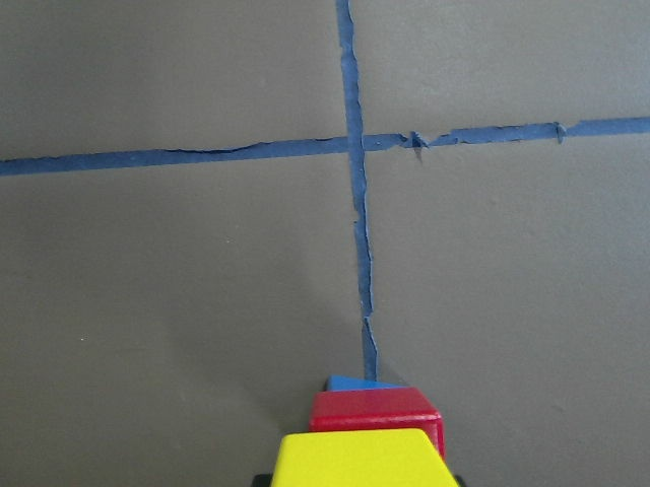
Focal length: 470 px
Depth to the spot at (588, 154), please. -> That's 287 millimetres.
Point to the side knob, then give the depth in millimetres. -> I can't see the side knob here.
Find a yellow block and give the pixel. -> (361, 460)
